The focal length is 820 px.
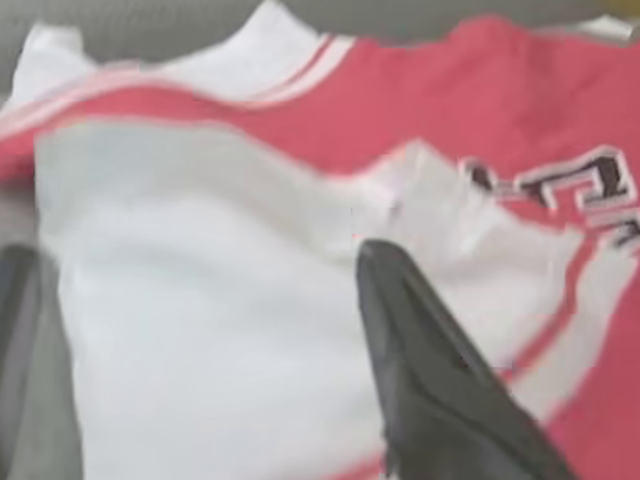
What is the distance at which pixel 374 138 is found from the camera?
273 millimetres

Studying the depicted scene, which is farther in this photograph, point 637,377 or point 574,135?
point 574,135

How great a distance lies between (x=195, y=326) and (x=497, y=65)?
182 mm

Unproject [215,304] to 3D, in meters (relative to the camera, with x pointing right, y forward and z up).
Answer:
(-0.023, 0.173, -0.014)

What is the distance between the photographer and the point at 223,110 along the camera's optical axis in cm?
26.0

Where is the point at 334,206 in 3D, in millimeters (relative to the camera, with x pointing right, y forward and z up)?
(3, 219, 9)

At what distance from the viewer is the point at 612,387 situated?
189mm

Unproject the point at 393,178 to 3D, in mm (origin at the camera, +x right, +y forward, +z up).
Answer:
(20, 234, 18)

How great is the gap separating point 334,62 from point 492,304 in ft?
0.464

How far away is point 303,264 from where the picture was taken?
0.187 meters

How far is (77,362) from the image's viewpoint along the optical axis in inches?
6.58

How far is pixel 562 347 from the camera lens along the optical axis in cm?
19.6

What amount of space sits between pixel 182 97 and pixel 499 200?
0.328 feet

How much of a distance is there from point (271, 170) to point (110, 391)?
0.077 meters

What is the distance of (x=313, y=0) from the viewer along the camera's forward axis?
0.497 metres

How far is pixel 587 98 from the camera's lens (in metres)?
0.312

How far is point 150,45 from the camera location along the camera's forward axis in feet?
1.442

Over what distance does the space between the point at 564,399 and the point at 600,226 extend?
0.083 meters

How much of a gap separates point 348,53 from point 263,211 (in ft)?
0.450
